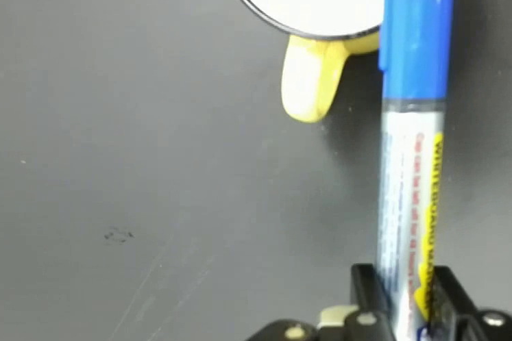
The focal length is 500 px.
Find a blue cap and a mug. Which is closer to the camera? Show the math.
Blue cap: at (416, 24), depth ≈ 13.5 cm
Mug: at (330, 21), depth ≈ 19.3 cm
Comparison: 13.5 < 19.3
Closer: blue cap
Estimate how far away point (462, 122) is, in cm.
27.2
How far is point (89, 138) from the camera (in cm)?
30.9
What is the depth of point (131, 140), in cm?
30.5
